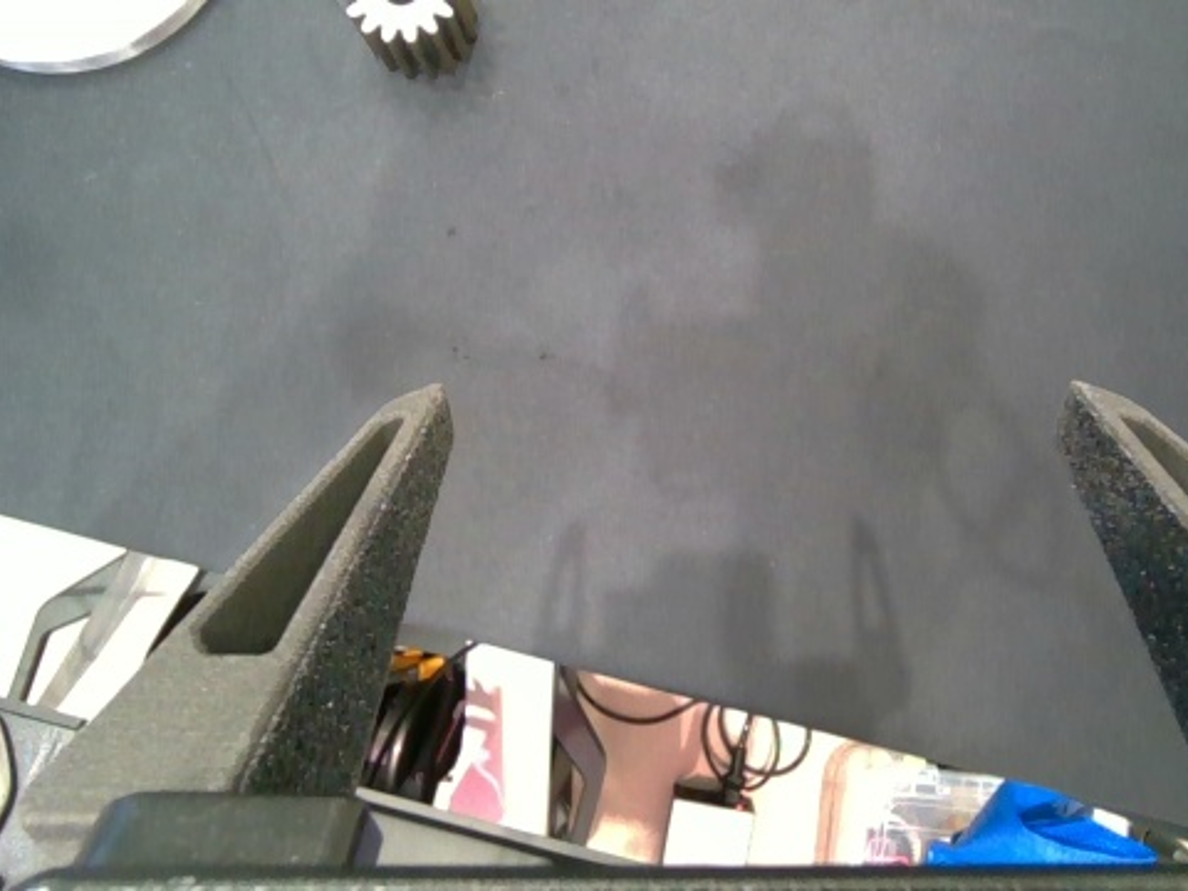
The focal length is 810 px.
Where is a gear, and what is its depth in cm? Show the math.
Pixel: (414, 45)
Endpoints: (365, 38), (476, 38)
Apparent size = 476 - 365 = 111 px
True size ≈ 3.9 cm
Depth = focal length · true size / apparent size = 810 · 3.9 / 111 = 28.5 cm
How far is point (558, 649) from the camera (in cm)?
28.2
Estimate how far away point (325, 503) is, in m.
0.097
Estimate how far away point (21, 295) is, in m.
0.297
